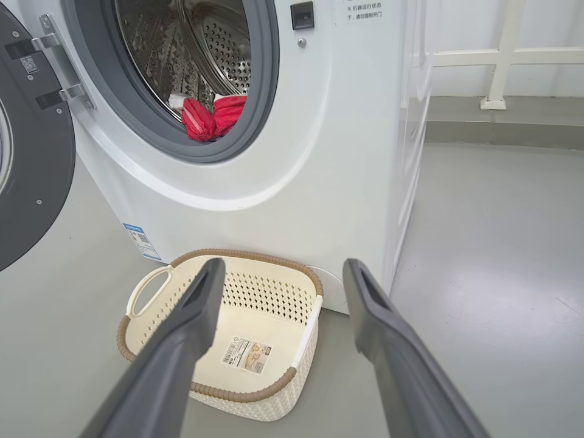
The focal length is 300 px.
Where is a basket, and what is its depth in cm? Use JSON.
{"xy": [248, 378], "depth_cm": 46.4}
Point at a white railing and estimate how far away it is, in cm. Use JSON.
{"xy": [502, 56], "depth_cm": 80.5}
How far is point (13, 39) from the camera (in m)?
0.392
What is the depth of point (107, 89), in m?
0.455
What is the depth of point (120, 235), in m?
0.877
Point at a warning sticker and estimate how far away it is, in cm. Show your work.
Position in the image: (248, 353)
Opposite edges: (227, 348), (266, 360)
Size in the image = sqrt((266 - 227)**2 + (360 - 348)**2) = 41 px
Physical size ~ 7.1 cm
Depth = focal length * physical size / size in the image = 300 * 7.1 / 41 = 52.0 cm
